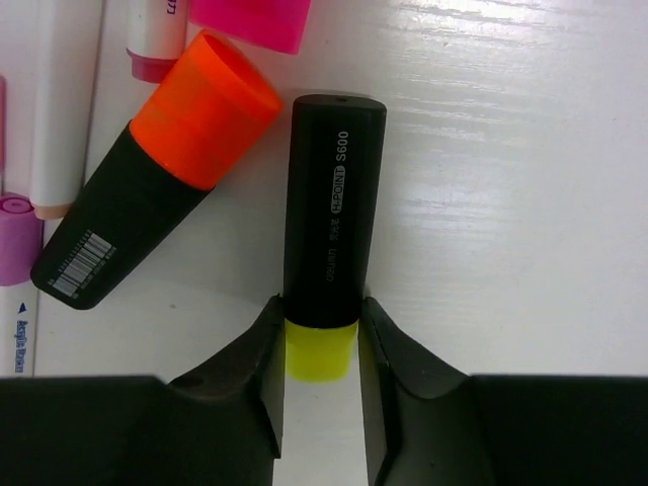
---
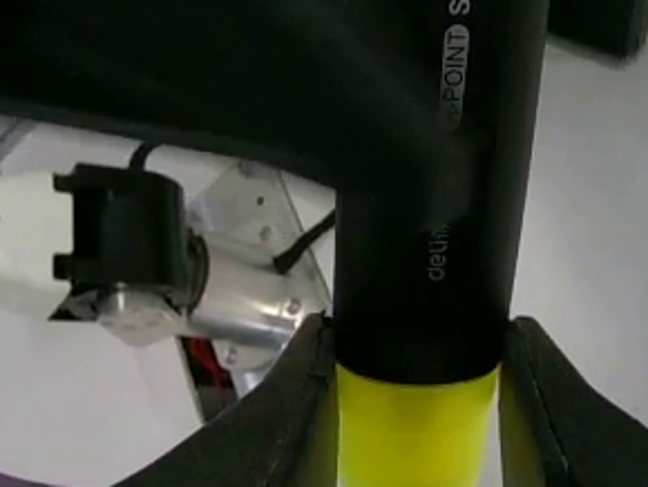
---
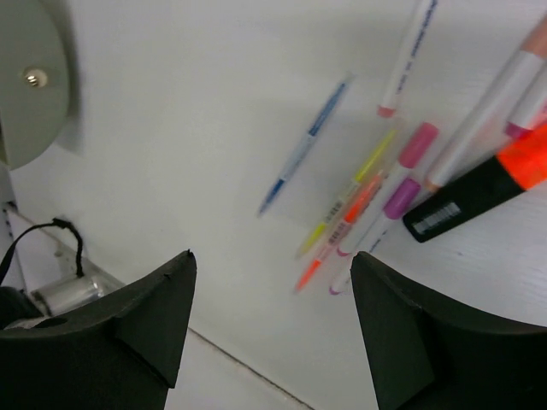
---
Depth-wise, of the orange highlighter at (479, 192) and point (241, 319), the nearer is the orange highlighter at (479, 192).
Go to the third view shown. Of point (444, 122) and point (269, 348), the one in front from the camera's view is point (444, 122).
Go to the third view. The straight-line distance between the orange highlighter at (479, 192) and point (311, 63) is 0.15 m.
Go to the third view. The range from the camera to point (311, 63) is 0.25 m.
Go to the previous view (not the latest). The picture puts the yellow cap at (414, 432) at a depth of 0.14 m.
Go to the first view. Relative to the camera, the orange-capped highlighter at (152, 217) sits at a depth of 0.11 m.
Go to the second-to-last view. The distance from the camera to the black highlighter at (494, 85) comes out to 0.11 m.
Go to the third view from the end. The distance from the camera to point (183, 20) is 0.10 m.
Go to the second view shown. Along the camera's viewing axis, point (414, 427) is 0.14 m out.
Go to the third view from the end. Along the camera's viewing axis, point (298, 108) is 0.10 m out.
